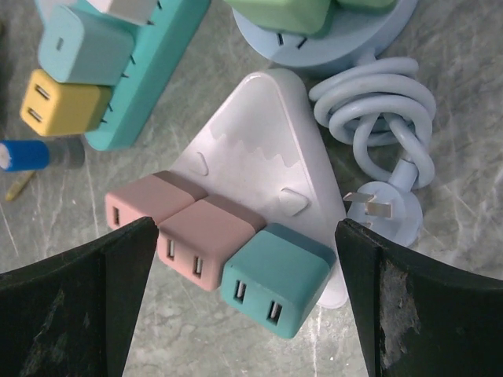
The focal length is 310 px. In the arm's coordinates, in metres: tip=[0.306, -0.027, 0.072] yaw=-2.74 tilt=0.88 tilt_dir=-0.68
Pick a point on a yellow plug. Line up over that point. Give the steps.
Yellow plug: at (56, 109)
Spot straight below the gripper: (269, 213)
Error right in the picture ≈ -0.137 m
Error up in the picture ≈ 0.059 m
Picture right, in the arm's axes = (cos(yaw), sin(yaw)) = (cos(-2.74), sin(-2.74)) = (-0.920, -0.391)
Picture up, in the arm's axes = (-sin(yaw), cos(yaw)) = (0.391, -0.920)
Move = error right · picture right + error up · picture up = -0.137 · (-0.920, -0.391) + 0.059 · (0.391, -0.920) = (0.149, -0.001) m
Target = tip + move = (0.306, -0.027) + (0.149, -0.001) = (0.455, -0.028) m
Distance to move = √(0.149² + (-0.001)²) = 0.149 m
Already lined up (within 0.02 m)? 0.149 ≥ 0.02, so no
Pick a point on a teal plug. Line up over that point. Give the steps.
Teal plug: at (275, 279)
Spot straight below the gripper: (269, 213)
Error right in the picture ≈ 0.018 m
Error up in the picture ≈ -0.022 m
Picture right, in the arm's axes = (cos(yaw), sin(yaw)) = (cos(-2.74), sin(-2.74)) = (-0.920, -0.391)
Picture up, in the arm's axes = (-sin(yaw), cos(yaw)) = (0.391, -0.920)
Move = error right · picture right + error up · picture up = 0.018 · (-0.920, -0.391) + (-0.022) · (0.391, -0.920) = (-0.025, 0.013) m
Target = tip + move = (0.306, -0.027) + (-0.025, 0.013) = (0.281, -0.014) m
Distance to move = √((-0.025)² + 0.013²) = 0.028 m
Already lined up (within 0.02 m)? 0.028 ≥ 0.02, so no
